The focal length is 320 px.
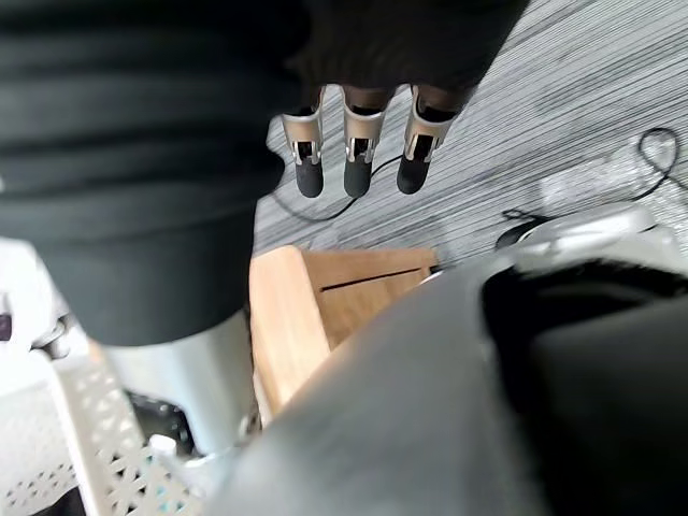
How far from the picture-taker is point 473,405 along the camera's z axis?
3.31 inches

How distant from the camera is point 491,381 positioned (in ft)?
0.295

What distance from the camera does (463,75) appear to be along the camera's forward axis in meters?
0.065

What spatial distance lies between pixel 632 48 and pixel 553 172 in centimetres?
21.5

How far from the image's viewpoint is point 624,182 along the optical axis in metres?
0.531

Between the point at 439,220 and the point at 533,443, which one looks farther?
the point at 439,220

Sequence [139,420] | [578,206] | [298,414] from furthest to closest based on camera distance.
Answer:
[578,206], [298,414], [139,420]

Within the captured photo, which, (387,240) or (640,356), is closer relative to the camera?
(640,356)

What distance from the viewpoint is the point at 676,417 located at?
7.7 cm

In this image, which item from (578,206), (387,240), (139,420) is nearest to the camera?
(139,420)

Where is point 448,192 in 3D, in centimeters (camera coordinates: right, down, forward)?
(23.0, -15.7, 65.7)

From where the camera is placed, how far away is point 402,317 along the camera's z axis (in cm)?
11.4

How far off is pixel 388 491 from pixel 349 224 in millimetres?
717

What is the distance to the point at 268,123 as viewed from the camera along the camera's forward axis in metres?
0.053

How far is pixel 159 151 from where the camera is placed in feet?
0.146

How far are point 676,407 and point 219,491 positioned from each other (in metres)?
0.112

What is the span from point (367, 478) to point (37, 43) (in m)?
0.088

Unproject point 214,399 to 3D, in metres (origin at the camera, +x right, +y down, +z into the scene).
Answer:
(-0.024, 0.026, 0.065)

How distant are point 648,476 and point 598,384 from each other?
0.023 metres

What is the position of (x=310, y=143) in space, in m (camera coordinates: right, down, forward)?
(-0.011, -0.058, 0.148)

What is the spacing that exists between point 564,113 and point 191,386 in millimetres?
715

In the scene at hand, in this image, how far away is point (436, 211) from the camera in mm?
671

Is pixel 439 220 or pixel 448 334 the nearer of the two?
pixel 448 334
